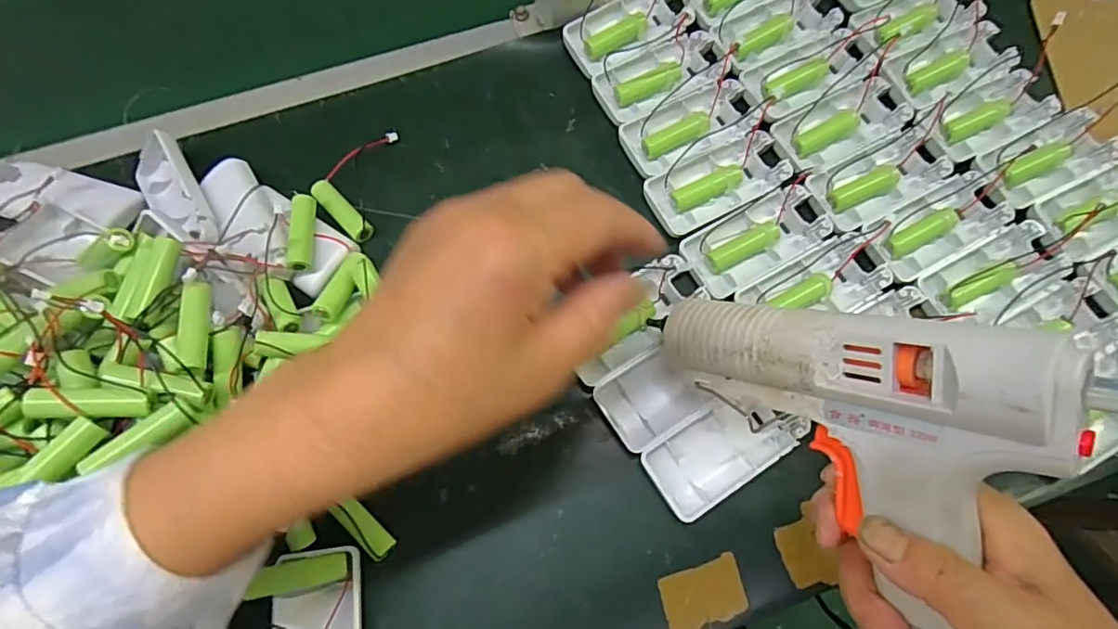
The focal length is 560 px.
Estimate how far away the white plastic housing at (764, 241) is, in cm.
35.8
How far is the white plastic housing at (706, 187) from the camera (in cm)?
36.9
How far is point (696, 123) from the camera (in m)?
0.374
